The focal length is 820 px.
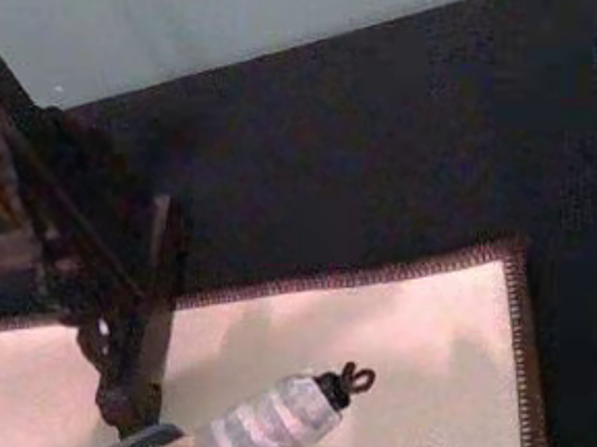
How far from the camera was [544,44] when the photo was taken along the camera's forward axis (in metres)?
0.342

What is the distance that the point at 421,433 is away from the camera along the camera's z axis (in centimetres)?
25.0

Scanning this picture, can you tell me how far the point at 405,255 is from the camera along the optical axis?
0.299 metres

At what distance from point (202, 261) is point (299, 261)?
44mm

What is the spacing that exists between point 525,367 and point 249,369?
3.68 inches

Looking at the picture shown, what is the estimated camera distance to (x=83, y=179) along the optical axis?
27.5cm

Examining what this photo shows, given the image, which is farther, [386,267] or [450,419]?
[386,267]

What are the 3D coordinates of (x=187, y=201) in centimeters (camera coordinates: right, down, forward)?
(-5.0, -1.0, 36.3)

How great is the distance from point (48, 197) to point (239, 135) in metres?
0.141

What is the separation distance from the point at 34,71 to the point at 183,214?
0.497ft

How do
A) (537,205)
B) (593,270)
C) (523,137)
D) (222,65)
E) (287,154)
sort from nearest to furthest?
(593,270), (537,205), (523,137), (287,154), (222,65)

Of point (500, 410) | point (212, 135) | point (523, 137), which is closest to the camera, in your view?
point (500, 410)

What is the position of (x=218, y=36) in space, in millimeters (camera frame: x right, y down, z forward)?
(-41, -96, 415)

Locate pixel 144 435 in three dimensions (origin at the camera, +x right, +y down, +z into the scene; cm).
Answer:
(-4.3, 5.8, 22.1)

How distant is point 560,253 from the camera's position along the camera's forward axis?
0.276 meters

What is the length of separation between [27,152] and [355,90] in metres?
0.170

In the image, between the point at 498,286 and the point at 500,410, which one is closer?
the point at 500,410

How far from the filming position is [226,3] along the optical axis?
0.401 meters

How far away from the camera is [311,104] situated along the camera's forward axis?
1.232 feet

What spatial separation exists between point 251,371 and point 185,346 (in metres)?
0.032

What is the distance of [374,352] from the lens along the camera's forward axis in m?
0.274

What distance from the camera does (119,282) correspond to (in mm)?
285

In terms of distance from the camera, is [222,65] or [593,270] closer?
[593,270]
